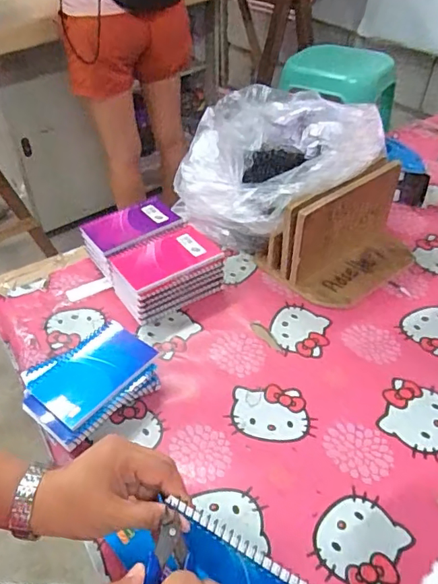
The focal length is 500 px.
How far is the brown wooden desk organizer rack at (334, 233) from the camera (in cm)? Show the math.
Endpoints: (259, 263), (396, 192)
True size: about 20.9 cm
Size in the image = sqrt((396 - 259)^2 + (263 - 192)^2) = 154 px
Distance = focal length * true size / size in the image = 500 * 20.9 / 154 = 67.9 cm
